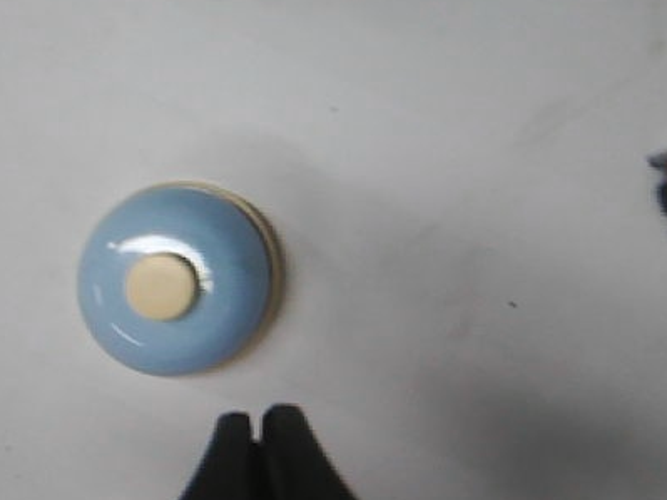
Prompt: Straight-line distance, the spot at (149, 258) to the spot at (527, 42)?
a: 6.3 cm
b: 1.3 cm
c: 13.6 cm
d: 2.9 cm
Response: c

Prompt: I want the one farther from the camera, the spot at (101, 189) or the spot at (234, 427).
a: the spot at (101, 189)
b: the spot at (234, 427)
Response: a

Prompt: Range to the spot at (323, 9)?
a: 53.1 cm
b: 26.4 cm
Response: b

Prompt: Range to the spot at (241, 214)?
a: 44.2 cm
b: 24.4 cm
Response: b

